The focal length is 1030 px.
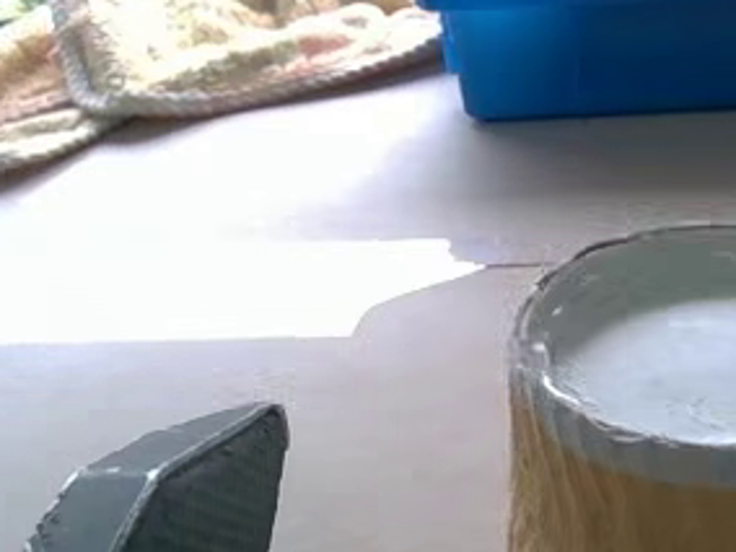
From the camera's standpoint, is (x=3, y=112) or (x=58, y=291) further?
(x=3, y=112)

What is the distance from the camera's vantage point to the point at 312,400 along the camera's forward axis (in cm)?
27.0

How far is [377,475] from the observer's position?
0.234 metres

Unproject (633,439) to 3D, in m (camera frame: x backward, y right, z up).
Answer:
(-0.106, 0.028, -0.017)

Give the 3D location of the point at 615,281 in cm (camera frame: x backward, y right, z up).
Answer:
(-13.1, 3.2, -0.1)

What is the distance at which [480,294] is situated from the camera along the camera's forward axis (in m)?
0.307

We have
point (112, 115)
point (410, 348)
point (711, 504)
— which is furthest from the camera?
point (112, 115)

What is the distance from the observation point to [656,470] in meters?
0.105

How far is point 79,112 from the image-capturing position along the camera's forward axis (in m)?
0.500

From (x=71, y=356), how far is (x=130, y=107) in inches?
8.18

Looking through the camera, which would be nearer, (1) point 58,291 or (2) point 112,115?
(1) point 58,291

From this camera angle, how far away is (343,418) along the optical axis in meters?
0.260

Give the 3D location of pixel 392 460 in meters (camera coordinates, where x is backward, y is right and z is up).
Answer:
(-0.239, 0.006, -0.043)

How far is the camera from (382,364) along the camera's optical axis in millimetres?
281

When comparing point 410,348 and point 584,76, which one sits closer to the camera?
point 410,348

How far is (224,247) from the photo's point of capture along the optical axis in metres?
0.368

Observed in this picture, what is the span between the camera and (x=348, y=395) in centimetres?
27.0

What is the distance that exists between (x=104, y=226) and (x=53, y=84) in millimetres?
153

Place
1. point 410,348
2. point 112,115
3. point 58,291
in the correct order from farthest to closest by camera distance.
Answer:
point 112,115 > point 58,291 > point 410,348

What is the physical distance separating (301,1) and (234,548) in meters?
0.516

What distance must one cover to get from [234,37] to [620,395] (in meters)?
0.464

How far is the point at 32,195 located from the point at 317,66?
15.0 centimetres
